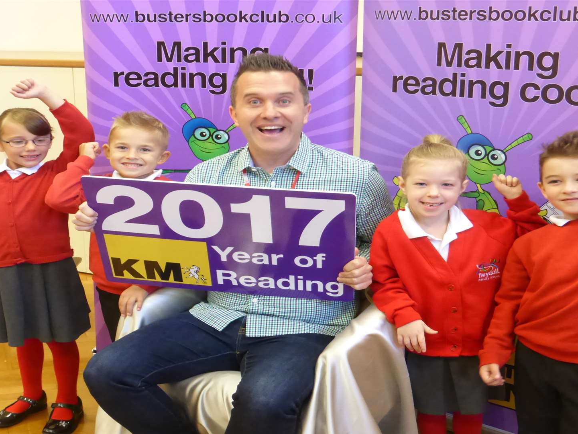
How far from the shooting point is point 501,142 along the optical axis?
6.72 ft

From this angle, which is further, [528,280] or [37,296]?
[37,296]

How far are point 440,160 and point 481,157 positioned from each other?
0.40 m

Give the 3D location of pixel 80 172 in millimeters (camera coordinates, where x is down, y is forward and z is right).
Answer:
(-149, 2090, -693)

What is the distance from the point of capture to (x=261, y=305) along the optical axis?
6.29 feet

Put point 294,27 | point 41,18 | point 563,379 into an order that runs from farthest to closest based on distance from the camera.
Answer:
point 41,18, point 294,27, point 563,379

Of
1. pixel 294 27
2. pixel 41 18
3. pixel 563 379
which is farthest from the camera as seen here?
pixel 41 18

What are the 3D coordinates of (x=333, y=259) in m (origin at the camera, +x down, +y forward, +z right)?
(0.12, 1.74, 0.12)

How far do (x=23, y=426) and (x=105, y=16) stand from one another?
159 centimetres

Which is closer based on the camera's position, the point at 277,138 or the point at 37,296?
the point at 277,138

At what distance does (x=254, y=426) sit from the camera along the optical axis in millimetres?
1610

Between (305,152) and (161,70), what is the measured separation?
29.0 inches

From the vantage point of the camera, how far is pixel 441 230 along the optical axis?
72.1 inches

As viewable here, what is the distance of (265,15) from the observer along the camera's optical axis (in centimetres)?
223

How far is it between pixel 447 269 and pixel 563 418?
0.49 metres

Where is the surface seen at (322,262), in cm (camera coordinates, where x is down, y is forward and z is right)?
(12, 175, 9)

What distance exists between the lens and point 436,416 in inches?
76.8

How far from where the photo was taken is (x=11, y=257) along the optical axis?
7.15 ft

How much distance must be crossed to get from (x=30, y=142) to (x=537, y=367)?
1.75m

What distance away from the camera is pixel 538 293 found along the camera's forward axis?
5.52 feet

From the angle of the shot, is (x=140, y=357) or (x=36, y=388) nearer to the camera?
(x=140, y=357)

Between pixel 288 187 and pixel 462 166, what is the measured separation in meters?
0.52

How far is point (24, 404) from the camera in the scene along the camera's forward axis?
2468mm
